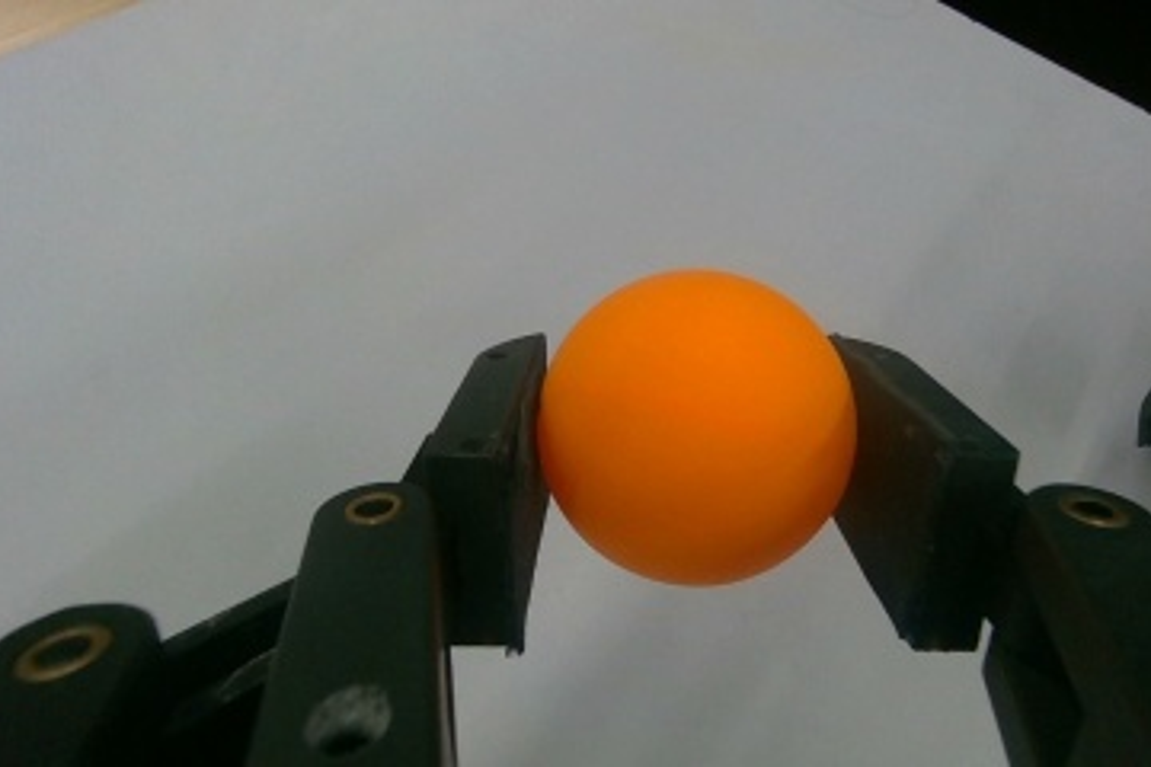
Ignore everything else; how wide is the small round orange plastic ball? approximately 0.041 meters
depth of the small round orange plastic ball approximately 0.082 meters
